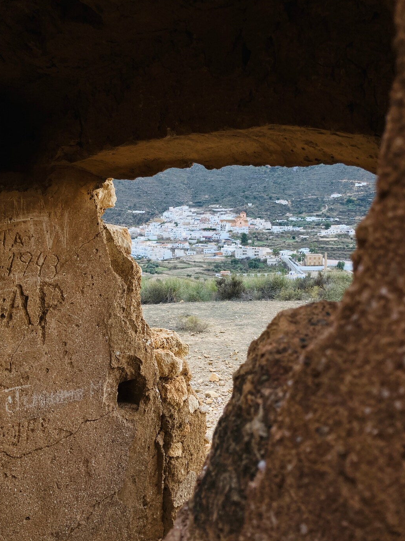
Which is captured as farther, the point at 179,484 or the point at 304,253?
the point at 304,253

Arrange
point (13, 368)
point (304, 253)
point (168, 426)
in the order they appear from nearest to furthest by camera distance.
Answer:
point (13, 368) < point (168, 426) < point (304, 253)

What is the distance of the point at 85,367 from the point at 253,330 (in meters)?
7.29

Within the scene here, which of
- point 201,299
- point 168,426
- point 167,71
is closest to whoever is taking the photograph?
point 167,71

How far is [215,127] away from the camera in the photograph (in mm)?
1788

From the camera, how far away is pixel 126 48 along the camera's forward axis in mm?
1908

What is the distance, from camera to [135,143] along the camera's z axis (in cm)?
196

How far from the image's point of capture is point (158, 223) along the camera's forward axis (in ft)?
65.6

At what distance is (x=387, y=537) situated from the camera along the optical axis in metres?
0.64

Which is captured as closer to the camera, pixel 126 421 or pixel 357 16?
pixel 357 16

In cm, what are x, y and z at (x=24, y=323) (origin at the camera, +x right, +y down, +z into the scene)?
(-89, 26, 237)

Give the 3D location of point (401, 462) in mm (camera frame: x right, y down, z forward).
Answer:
(252, 242, 610)

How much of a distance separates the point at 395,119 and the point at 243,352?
7806 millimetres

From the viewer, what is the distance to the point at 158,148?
211 centimetres

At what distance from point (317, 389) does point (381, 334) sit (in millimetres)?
133

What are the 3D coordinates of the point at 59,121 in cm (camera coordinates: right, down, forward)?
(-67, -70, 222)

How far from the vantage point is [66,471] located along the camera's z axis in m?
2.50

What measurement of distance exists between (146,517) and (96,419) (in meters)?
0.73

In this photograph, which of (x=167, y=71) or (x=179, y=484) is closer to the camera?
(x=167, y=71)

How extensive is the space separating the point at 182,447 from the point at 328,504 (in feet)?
8.16

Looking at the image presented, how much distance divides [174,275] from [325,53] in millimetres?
14670

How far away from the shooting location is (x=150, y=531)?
2847mm

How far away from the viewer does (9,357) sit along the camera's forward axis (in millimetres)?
2323
